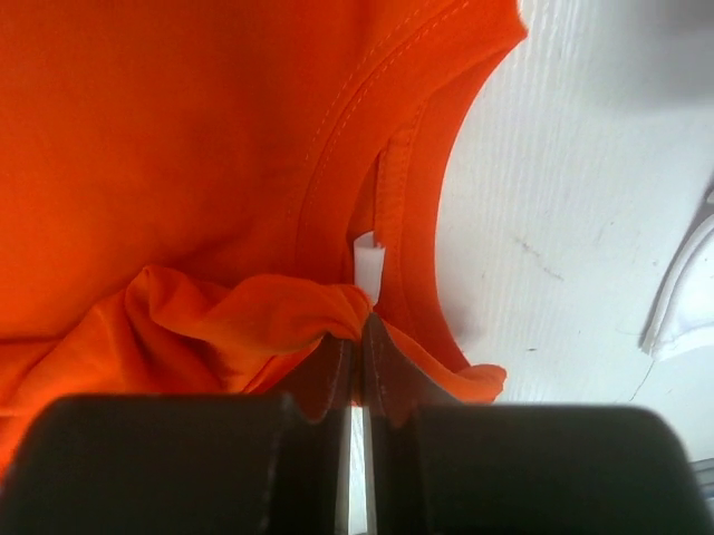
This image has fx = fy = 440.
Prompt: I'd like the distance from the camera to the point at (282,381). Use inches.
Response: 3.4

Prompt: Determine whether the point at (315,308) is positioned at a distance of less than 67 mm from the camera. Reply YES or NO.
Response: NO

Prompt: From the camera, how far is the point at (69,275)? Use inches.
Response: 6.7

